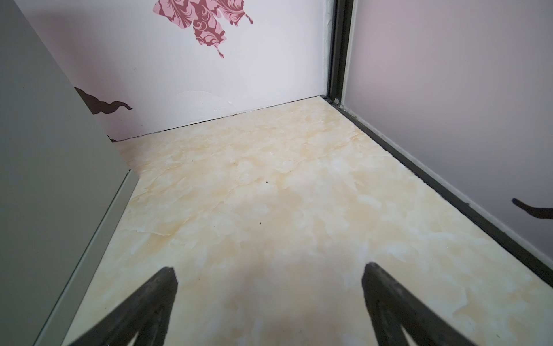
The estimated distance from the surface at (x=492, y=30) to the surface at (x=465, y=273) is 23 centimetres.
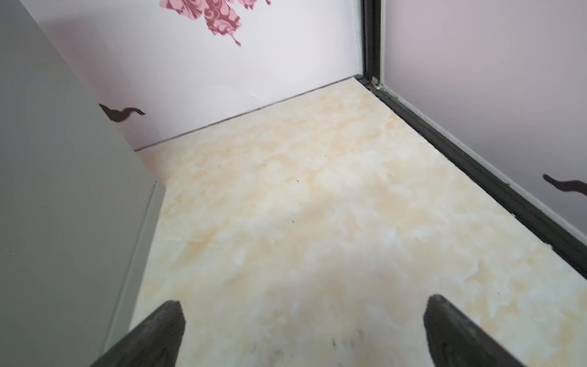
The estimated distance from the surface at (x=78, y=266) to the surface at (x=156, y=36) is 39 centimetres.
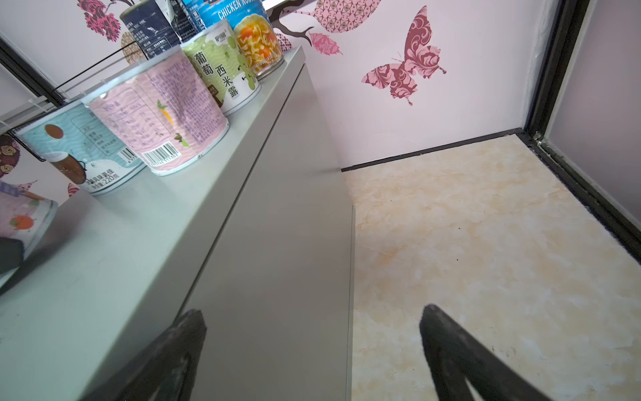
The estimated distance from the surface at (x=69, y=152) to the surface at (x=383, y=382) is 43 centimetres.
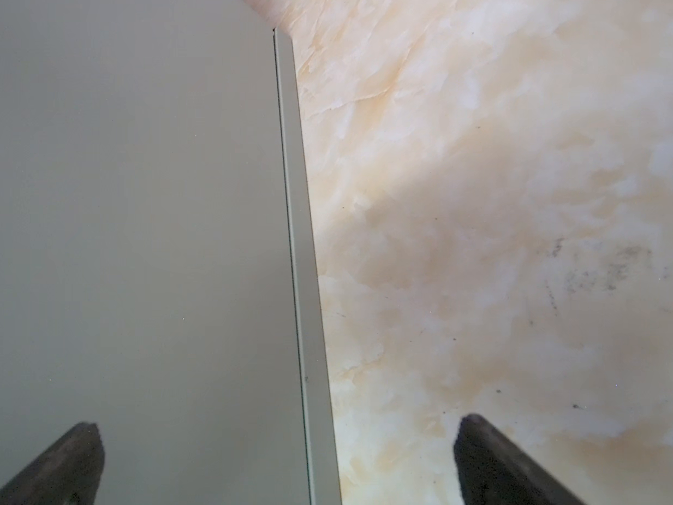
The estimated distance from the surface at (x=134, y=60) to the surface at (x=542, y=435) is 24 centimetres.
